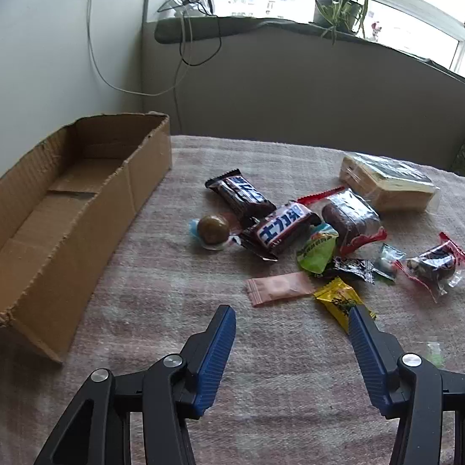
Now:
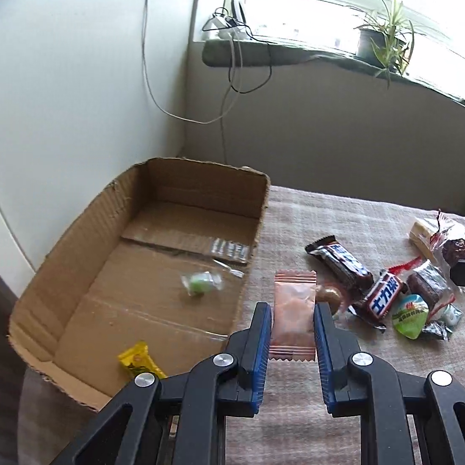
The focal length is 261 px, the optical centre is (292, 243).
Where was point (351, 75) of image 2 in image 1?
[304, 39]
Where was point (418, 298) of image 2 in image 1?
[327, 227]
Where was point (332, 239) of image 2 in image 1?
[236, 173]
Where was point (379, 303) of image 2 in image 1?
[270, 231]
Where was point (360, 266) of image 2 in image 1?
[257, 194]
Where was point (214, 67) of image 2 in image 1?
[166, 44]
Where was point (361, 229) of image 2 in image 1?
[279, 167]
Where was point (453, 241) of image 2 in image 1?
moved
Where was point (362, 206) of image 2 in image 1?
[289, 148]
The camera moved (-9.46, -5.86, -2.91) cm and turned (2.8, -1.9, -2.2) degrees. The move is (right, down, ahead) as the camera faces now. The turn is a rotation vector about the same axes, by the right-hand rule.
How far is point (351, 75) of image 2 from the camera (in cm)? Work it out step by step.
In image 1: (304, 39)
Lens distortion: too large to triangulate
Depth by eye ≈ 58.9 cm
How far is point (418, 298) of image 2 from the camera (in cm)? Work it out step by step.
In image 1: (327, 227)
Lens distortion: too large to triangulate
Depth by eye ≈ 24.5 cm
